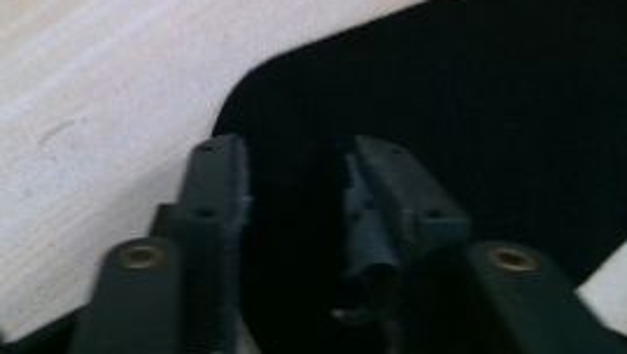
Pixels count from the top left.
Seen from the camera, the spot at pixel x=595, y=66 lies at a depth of 15 centimeters.
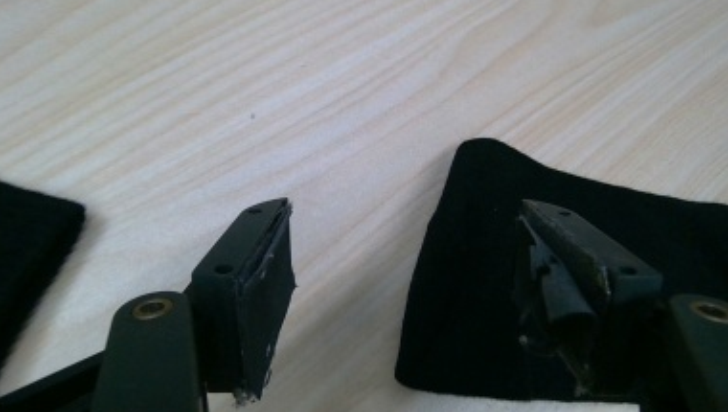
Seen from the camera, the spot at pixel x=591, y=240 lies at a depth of 8 centimeters.
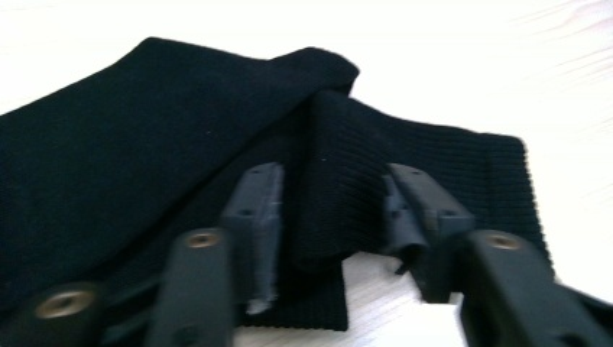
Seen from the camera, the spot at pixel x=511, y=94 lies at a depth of 18 centimeters.
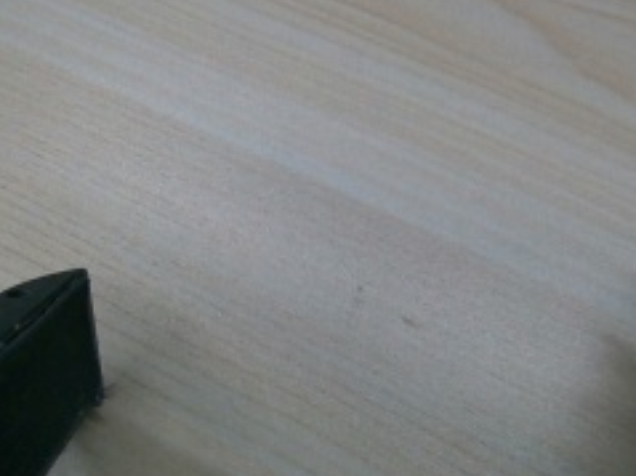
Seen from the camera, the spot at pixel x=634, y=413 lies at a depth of 10 centimeters.
